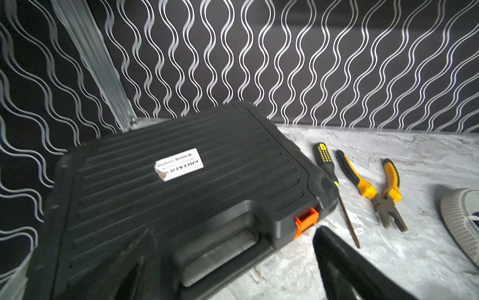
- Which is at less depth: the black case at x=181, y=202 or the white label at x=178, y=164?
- It's the black case.
